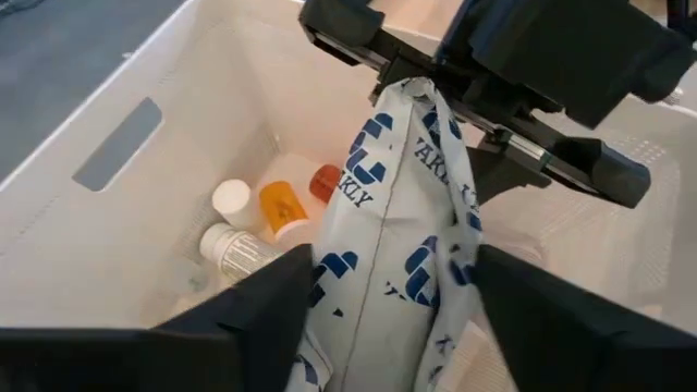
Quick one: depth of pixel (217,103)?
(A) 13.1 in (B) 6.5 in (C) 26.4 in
(A) 13.1 in
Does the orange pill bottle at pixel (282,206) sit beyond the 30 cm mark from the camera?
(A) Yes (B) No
(A) Yes
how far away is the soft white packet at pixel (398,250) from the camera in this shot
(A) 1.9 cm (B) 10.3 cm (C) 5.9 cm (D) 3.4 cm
(B) 10.3 cm
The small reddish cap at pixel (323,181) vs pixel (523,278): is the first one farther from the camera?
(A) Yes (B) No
(A) Yes
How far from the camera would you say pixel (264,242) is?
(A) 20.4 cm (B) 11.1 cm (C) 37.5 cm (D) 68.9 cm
(C) 37.5 cm
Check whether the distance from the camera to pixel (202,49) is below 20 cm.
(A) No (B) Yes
(A) No
